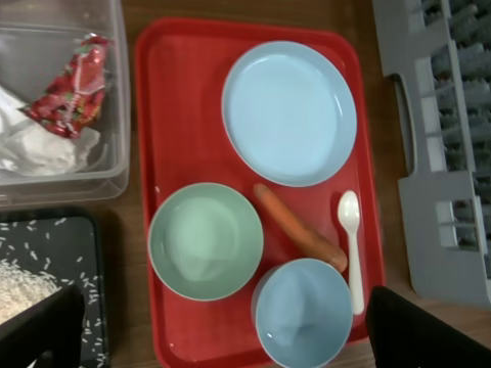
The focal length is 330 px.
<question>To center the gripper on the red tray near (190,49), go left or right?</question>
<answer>Left.</answer>
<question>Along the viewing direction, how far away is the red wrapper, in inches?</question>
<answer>12.7 inches.</answer>
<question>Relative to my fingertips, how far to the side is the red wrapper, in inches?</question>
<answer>Left 6.3 inches.</answer>
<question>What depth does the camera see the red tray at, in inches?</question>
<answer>15.9 inches.</answer>
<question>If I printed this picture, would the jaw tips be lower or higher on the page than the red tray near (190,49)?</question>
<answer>Lower.</answer>
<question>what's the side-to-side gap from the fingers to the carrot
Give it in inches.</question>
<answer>Right 4.0 inches.</answer>
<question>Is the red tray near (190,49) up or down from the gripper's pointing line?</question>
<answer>Up.</answer>
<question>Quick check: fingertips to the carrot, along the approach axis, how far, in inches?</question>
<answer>9.8 inches.</answer>
